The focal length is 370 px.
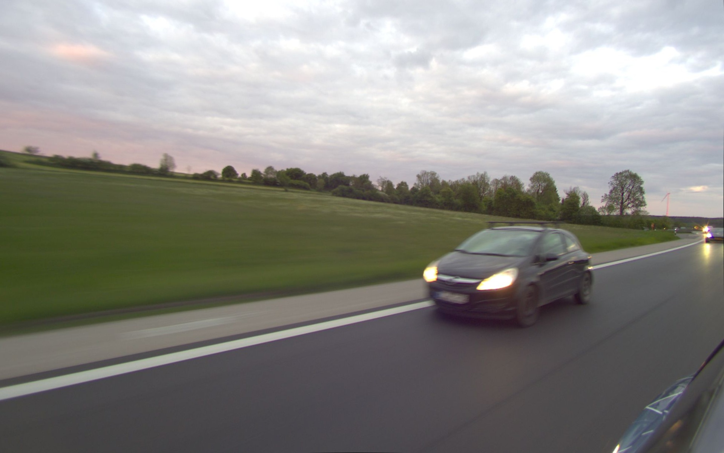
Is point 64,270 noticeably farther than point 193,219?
No

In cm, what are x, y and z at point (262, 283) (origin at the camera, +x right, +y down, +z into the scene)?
(-205, 127, 812)

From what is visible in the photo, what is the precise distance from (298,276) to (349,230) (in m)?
18.5

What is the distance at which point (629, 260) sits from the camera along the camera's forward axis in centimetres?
1592

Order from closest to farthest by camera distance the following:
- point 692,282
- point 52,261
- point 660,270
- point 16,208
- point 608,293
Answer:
1. point 608,293
2. point 692,282
3. point 52,261
4. point 660,270
5. point 16,208

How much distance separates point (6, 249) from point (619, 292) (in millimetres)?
16043

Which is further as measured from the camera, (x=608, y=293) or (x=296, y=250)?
(x=296, y=250)

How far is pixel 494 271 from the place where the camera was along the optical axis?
577 cm

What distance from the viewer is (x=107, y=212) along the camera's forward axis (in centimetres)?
2353

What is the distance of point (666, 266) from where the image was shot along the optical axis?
44.0 ft

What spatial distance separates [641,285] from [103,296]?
1168cm

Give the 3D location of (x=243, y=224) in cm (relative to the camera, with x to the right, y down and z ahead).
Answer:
(-756, 16, 2480)

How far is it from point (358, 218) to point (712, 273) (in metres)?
31.3

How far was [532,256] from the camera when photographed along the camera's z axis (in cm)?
586

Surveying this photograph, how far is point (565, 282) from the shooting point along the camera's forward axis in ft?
20.8

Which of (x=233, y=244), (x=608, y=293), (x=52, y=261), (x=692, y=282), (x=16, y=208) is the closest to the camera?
(x=608, y=293)

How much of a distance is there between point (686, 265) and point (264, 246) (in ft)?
53.7

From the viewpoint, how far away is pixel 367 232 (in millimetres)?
27544

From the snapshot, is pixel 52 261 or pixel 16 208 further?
pixel 16 208

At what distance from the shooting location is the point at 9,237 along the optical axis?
1348cm

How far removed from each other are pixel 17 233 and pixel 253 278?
37.2 ft

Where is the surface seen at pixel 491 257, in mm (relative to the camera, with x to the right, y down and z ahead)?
(2179, 549, 6055)

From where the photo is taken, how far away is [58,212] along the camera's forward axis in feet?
71.4
